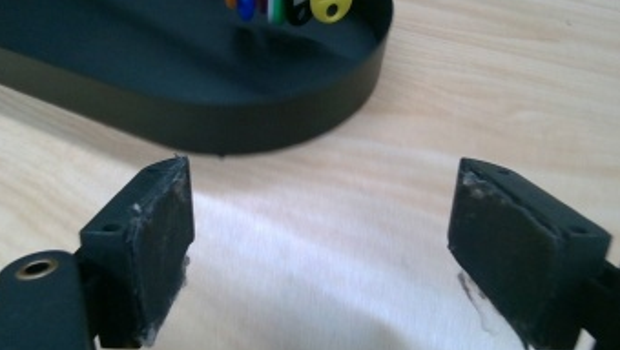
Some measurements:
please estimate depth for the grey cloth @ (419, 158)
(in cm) I can't find the grey cloth in this picture.
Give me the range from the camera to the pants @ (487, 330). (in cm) I can't find the pants in this picture.
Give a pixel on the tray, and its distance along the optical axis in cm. (287, 119), 15.5 cm
